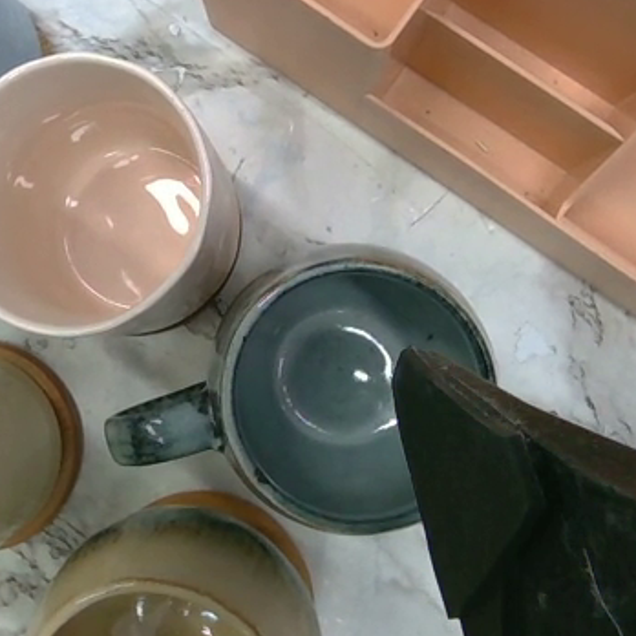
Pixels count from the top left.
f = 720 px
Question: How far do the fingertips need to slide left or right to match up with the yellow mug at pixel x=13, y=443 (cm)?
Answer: 6.6 cm left

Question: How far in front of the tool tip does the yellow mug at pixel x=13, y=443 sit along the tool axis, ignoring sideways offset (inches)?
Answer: About 1.5 in

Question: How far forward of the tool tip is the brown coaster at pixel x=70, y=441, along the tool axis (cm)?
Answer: About 6.1 cm

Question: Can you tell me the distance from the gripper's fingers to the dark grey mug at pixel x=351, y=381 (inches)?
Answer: About 6.1 in

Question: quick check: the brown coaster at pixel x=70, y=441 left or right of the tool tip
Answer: Left

